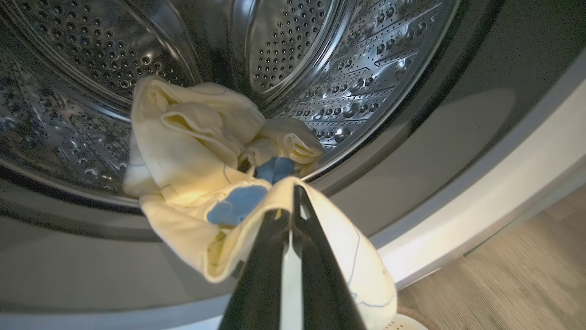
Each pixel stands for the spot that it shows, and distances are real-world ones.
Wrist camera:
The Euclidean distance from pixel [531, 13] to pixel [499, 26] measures 16 mm.
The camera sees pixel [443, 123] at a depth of 147 mm.
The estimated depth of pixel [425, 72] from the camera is 162 mm.
